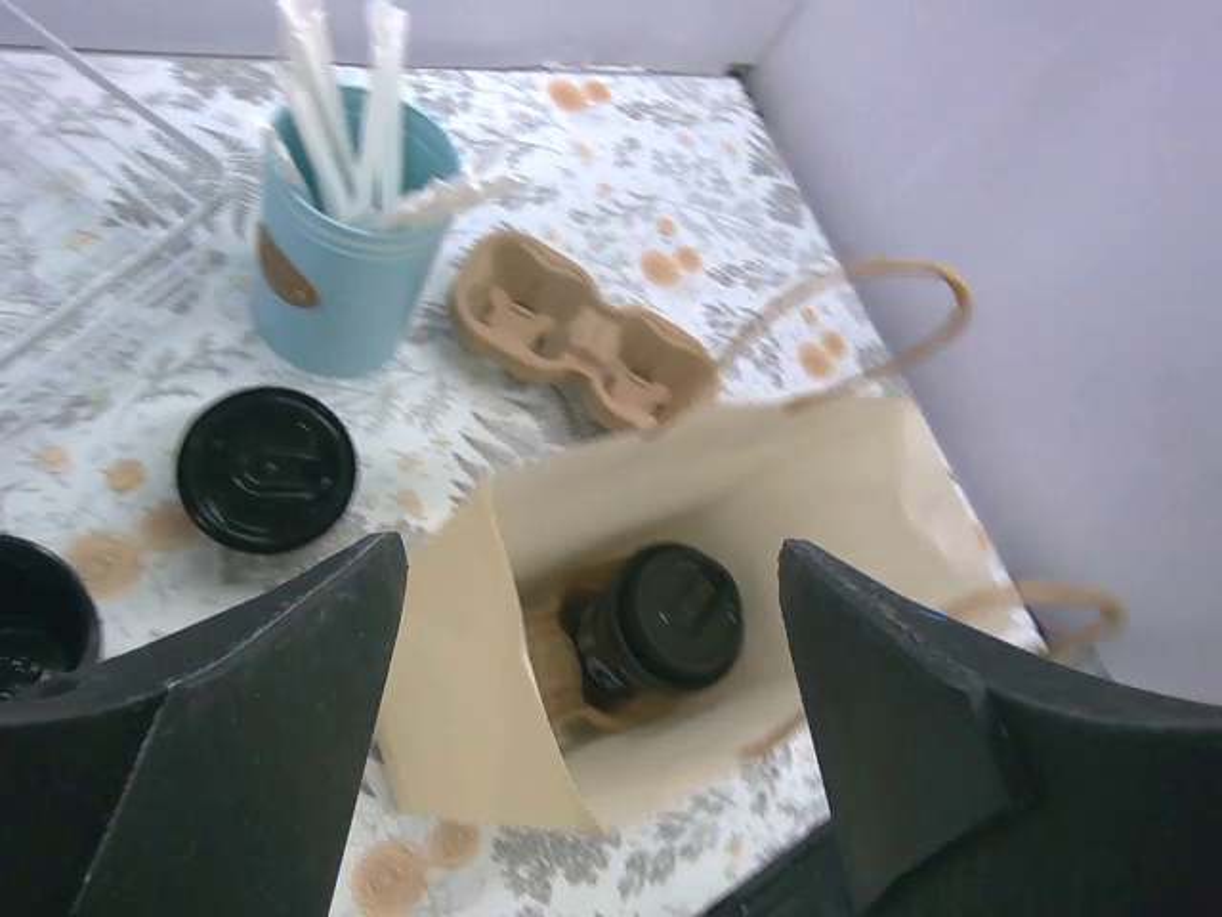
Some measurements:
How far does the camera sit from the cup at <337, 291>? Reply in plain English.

Along the camera's viewing axis, the cup at <337, 291> is 42.9 centimeters out.

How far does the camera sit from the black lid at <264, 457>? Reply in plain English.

Along the camera's viewing axis, the black lid at <264, 457> is 40.4 centimeters out.

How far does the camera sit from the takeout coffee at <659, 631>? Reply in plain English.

Along the camera's viewing axis, the takeout coffee at <659, 631> is 40.8 centimeters out.

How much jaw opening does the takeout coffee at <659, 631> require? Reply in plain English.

To fit around the takeout coffee at <659, 631>, the fingers should spread 10.3 centimeters.

